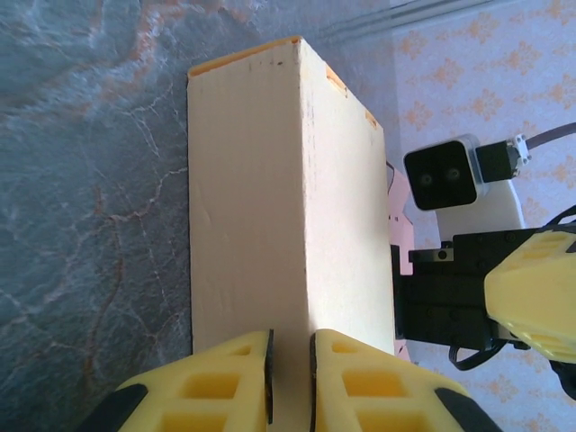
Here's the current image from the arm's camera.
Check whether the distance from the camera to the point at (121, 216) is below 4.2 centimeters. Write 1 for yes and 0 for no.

0

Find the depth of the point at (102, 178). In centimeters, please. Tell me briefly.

The point at (102, 178) sits about 8.3 centimeters away.

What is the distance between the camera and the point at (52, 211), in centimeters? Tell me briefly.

The camera is 7.2 centimeters from the point at (52, 211).

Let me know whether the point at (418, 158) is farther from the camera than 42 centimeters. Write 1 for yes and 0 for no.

0

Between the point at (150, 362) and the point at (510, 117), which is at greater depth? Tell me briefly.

The point at (510, 117), by depth.

